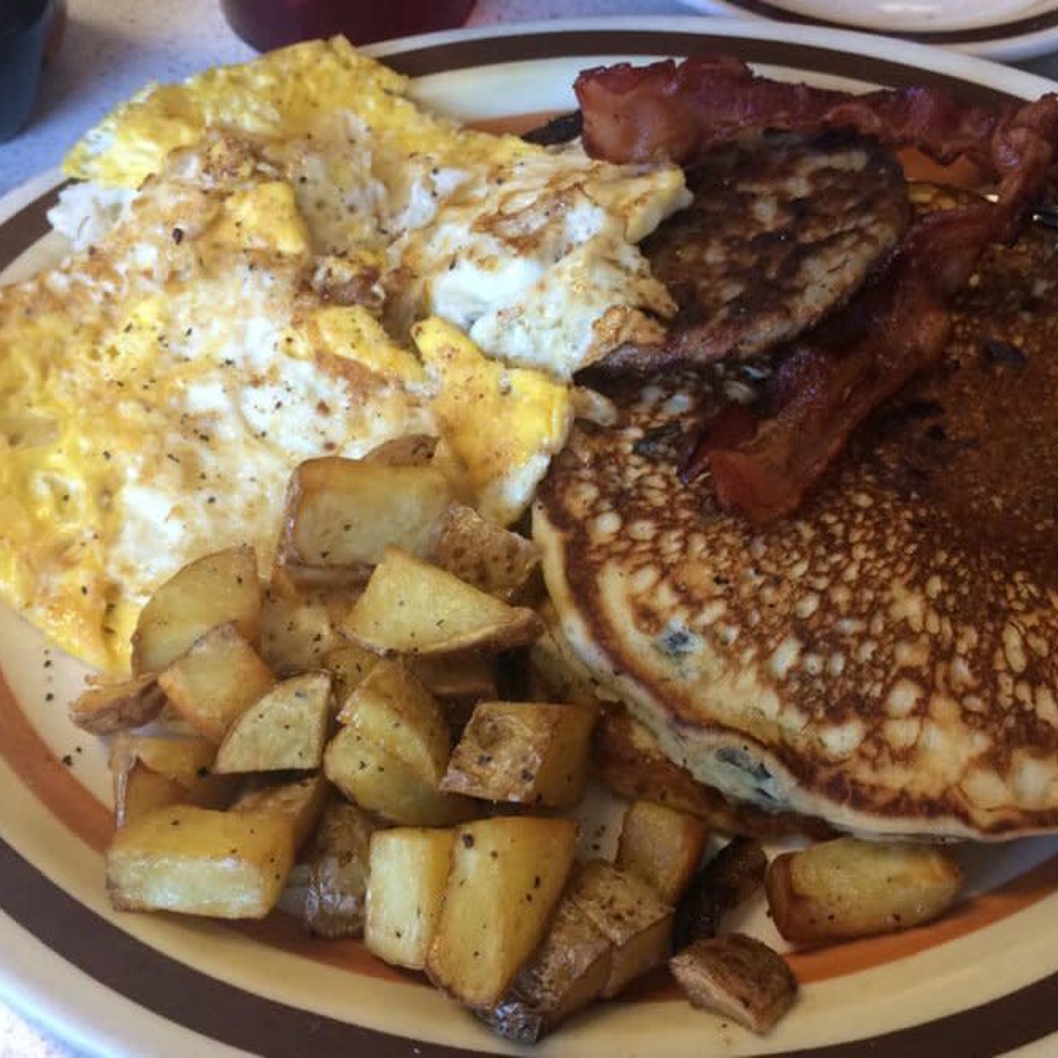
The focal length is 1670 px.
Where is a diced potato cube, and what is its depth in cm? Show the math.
Position in the image: (858, 889)
Edge pixels: (768, 900), (960, 876)
Apparent span = √((960 − 768)² + (900 − 876)²) = 193 px
Physical span ≈ 3.1 cm
Depth = focal length × physical span ÷ apparent span = 1670 × 3.1 ÷ 193 = 26.8 cm
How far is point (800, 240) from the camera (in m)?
0.313
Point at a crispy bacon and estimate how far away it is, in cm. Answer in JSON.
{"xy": [908, 276], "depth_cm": 31.3}
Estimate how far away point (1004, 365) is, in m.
0.310
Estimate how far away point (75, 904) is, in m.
0.261
